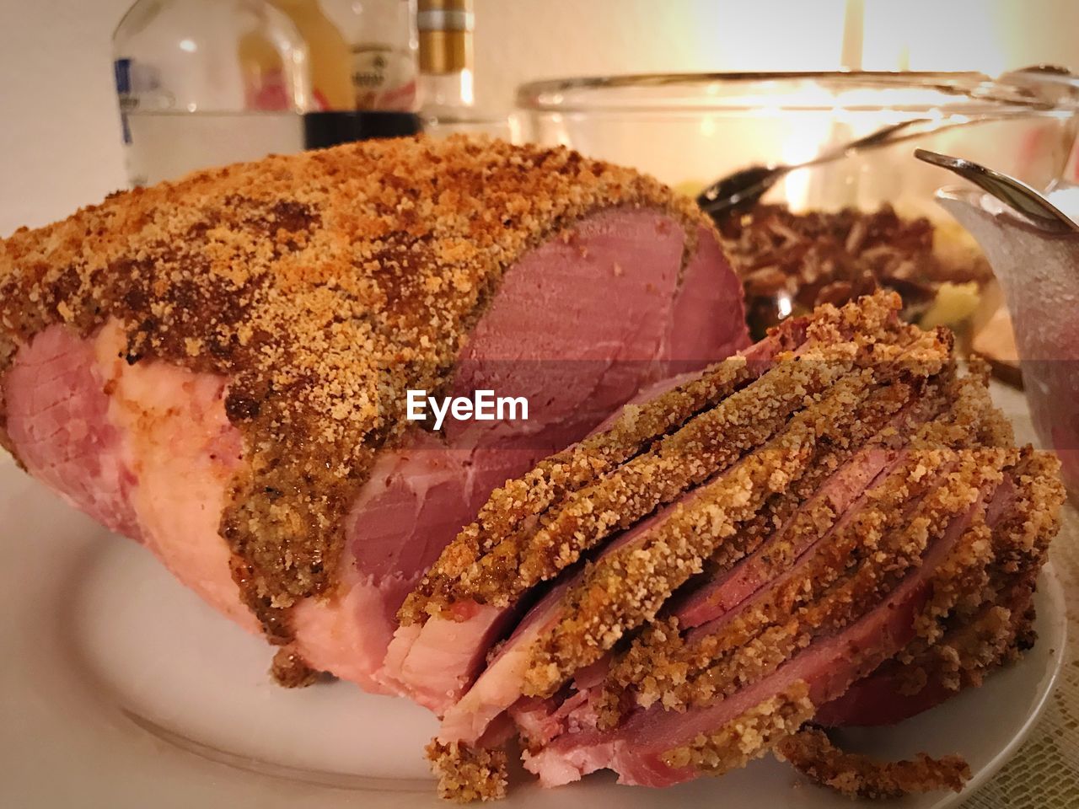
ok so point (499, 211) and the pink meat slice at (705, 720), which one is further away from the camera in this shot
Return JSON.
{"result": "point (499, 211)"}

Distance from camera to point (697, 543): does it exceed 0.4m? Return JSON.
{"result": false}

